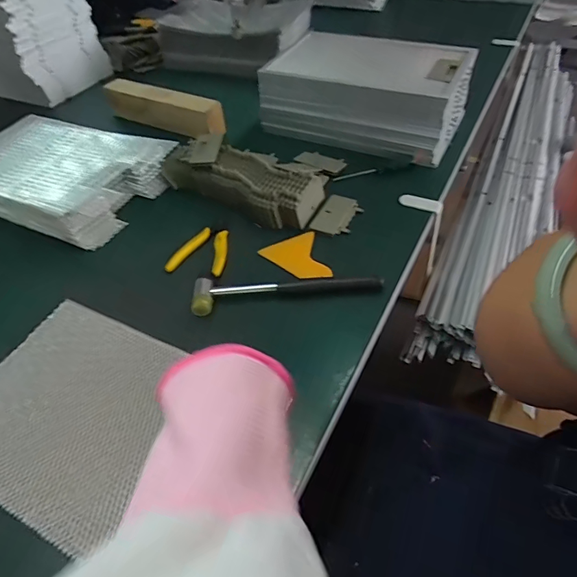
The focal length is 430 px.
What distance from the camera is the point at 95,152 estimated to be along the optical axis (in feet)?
2.298

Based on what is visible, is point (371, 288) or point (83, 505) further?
point (371, 288)

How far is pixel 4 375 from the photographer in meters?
0.510

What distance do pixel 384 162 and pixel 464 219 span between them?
21.9 cm

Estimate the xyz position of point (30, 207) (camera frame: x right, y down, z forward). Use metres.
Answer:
(-0.371, -0.118, 0.621)

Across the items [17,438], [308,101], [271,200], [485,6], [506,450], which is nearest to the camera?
[506,450]

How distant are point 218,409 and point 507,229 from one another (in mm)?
807

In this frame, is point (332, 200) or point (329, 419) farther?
point (332, 200)

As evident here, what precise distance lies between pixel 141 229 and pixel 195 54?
0.594m

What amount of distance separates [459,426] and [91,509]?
362 mm

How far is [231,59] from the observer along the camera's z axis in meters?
0.995

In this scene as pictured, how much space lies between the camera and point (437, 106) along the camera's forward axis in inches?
24.44

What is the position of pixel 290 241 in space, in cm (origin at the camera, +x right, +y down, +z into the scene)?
(0.3, -6.7, 60.1)

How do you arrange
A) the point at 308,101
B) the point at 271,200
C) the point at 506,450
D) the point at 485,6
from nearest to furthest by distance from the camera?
the point at 506,450 < the point at 271,200 < the point at 308,101 < the point at 485,6

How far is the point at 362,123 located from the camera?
0.698 meters

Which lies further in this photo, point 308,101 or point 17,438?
point 308,101

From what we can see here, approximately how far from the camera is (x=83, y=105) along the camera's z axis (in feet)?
3.281

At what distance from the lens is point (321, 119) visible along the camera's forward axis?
29.01 inches

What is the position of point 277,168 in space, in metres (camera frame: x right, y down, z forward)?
(-0.016, -0.185, 0.645)

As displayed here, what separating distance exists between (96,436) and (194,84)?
0.911m

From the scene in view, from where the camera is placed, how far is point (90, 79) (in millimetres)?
1002

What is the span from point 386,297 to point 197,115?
1.648 feet

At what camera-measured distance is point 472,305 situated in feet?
2.683
